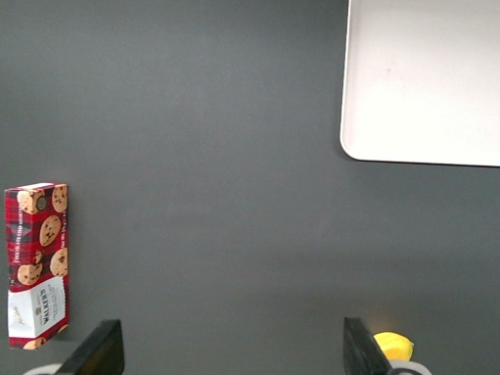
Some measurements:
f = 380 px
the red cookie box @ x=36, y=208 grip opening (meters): 0.084
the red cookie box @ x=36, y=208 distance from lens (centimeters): 51.6
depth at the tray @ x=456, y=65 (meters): 0.554
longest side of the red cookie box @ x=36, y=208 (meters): 0.229
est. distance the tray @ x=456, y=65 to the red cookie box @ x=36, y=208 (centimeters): 63.1
